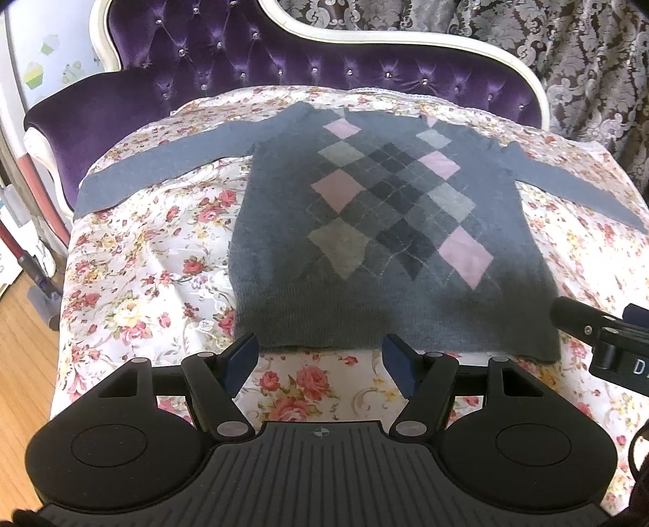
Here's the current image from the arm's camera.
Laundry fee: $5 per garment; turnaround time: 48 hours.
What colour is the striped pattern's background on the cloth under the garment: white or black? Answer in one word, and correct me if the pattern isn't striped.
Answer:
Floral
Tell me the distance from the camera to the floral cloth near (142, 264). (in m)
Answer:
0.255 metres
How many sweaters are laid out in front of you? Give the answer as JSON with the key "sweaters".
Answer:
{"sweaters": 1}
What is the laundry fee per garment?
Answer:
The laundry fee is $5 per garment.
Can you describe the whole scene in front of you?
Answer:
A grey sweater with pink and grey diamonds is spread out flat on a flowery cloth, with its sleeves stretched to either side. Behind it are a purple tufted backrest with a pale frame and a patterned curtain. Your black gripper is in the foreground, and part of another black device shows at the right.
Is the small grey argyle sweater near (365, 226) nearer the camera than the purple tufted sofa near (252, 53), or is it the reverse?
Answer:
the small grey argyle sweater
